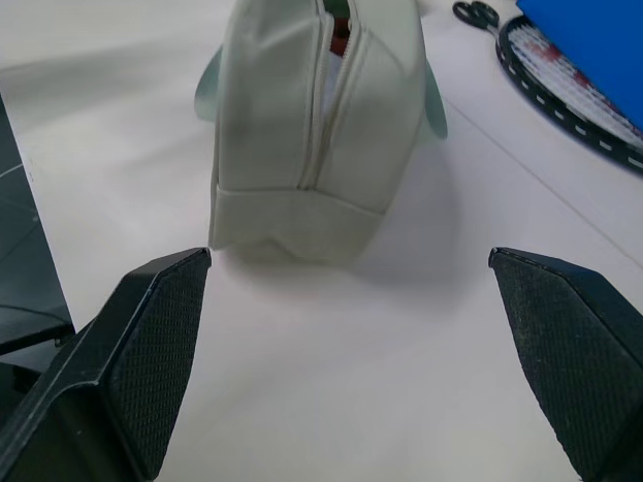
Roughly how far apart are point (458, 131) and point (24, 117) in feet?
1.256

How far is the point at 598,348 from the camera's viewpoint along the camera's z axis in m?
0.065

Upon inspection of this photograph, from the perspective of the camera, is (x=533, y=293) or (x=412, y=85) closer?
(x=533, y=293)

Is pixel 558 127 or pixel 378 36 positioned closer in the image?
pixel 378 36

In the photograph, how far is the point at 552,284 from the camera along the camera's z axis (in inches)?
3.09

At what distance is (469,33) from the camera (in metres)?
0.525

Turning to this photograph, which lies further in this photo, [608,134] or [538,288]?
[608,134]

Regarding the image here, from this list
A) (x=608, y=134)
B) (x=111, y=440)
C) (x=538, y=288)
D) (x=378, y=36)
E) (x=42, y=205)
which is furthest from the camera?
(x=608, y=134)

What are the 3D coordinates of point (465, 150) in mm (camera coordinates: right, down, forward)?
(133, -83, 376)

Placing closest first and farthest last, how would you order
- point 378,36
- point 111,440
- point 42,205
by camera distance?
point 111,440 < point 378,36 < point 42,205

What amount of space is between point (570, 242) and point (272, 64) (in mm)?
274

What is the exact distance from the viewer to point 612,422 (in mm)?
62

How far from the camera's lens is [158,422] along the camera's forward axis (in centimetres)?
6.9

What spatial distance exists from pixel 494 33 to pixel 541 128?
19.7 cm

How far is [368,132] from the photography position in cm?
19.4

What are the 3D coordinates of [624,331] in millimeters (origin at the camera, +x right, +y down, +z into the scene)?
(47, 14, 63)

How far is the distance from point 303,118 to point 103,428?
155 millimetres

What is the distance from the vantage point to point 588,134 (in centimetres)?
41.0

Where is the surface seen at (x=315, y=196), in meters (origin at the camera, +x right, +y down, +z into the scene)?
(-0.003, -0.023, 0.214)

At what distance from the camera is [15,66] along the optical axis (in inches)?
14.38

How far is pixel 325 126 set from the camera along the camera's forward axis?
0.190 metres

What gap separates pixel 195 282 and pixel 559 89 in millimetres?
515

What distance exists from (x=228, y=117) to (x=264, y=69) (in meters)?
0.026
